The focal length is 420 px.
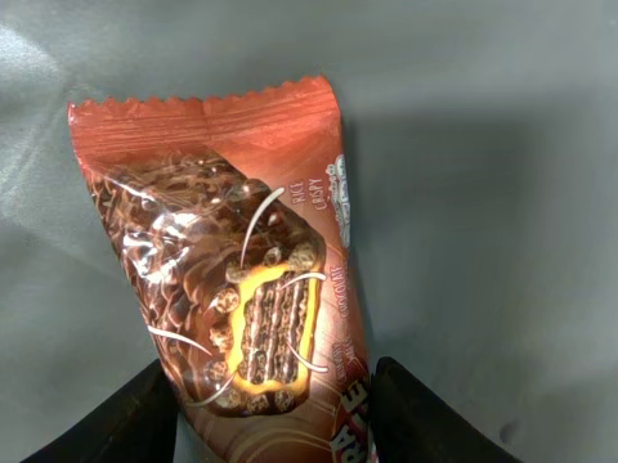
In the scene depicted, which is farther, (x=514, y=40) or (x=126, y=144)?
(x=514, y=40)

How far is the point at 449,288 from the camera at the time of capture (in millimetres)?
105

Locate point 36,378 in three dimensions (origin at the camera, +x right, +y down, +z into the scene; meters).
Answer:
(-0.060, 0.032, 0.086)

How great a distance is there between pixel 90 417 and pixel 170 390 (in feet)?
0.071

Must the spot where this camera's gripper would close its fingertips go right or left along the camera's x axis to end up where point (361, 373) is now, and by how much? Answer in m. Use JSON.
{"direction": "right", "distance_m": 0.020}

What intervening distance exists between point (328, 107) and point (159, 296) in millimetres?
48

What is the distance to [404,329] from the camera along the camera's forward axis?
10.4cm

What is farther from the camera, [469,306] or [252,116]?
[469,306]

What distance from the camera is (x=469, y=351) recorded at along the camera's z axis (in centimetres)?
10.9

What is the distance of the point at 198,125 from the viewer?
0.075 m

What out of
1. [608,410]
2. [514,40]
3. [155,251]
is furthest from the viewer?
[608,410]

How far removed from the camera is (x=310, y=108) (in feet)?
0.268

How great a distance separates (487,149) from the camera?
0.101m

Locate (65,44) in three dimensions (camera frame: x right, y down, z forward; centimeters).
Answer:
(-4.7, -3.6, 7.7)

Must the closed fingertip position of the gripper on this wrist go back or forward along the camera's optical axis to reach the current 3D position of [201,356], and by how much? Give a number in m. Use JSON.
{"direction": "back", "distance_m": 0.023}

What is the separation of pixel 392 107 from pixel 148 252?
6.0 cm

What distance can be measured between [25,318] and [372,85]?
90 mm

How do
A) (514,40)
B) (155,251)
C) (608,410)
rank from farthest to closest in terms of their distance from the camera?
1. (608,410)
2. (514,40)
3. (155,251)

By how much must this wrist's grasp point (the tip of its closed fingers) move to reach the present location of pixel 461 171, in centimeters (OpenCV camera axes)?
(4.5, -4.8, 0.6)

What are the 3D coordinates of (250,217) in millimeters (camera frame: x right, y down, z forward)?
(-10, -2, 73)

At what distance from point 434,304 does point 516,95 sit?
0.052 m

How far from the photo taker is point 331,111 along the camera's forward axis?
8.3cm

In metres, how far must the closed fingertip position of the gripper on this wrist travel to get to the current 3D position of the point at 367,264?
0.035

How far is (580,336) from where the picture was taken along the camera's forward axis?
116mm

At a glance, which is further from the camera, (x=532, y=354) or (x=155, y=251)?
(x=532, y=354)

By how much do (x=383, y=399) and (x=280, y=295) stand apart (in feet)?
0.101

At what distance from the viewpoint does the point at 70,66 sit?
0.254 feet
